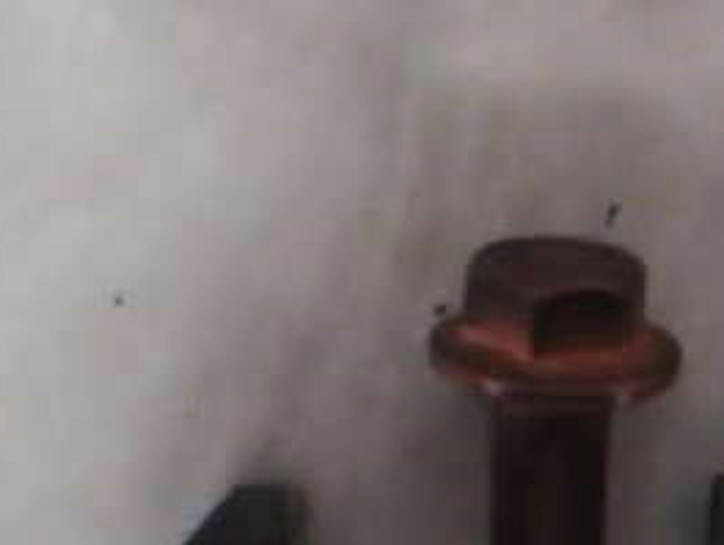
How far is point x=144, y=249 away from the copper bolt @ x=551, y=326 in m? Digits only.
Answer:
0.038
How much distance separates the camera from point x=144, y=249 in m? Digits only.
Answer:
0.122
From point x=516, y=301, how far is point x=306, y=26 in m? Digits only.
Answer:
0.031
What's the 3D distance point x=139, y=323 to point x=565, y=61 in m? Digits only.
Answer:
0.044
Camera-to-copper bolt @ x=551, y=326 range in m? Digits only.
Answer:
0.106
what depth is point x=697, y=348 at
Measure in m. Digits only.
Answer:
0.122
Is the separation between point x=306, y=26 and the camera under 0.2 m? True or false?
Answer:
true
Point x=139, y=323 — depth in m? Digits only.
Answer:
0.123
